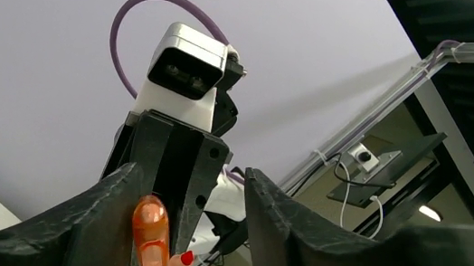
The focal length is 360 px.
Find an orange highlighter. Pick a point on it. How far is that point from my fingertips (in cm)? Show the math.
Where the fingertips would meet: pixel (189, 174), depth ≈ 14.9 cm
Orange highlighter: pixel (151, 217), depth ≈ 12.8 cm
Forward = object depth - fingertip depth = 12.8 - 14.9 = -2.1 cm
Right of the fingertips ≈ -1.3 cm
Down from the fingertips ≈ 1.3 cm
Total distance = √(forward² + right² + down²) = √((-2.1)² + (-1.3)² + 1.3²) = 2.8 cm
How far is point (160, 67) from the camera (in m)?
0.228
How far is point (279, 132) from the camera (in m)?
0.778
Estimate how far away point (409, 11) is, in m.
2.489
